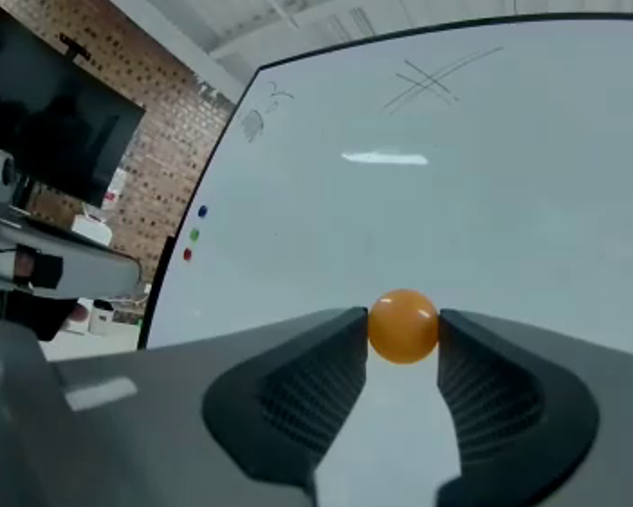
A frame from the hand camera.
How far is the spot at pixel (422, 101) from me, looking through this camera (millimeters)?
369mm

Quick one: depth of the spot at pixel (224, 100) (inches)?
100in

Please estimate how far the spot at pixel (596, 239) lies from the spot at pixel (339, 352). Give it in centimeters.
30cm

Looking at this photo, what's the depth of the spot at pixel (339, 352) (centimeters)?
10cm

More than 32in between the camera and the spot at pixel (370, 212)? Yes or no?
No

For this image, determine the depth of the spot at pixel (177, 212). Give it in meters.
2.67m

